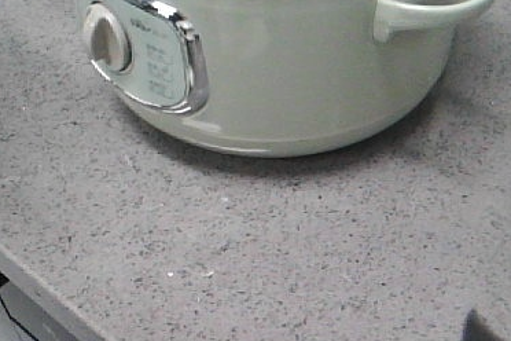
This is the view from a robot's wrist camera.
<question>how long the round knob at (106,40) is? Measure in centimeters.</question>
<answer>About 3.9 centimeters.</answer>
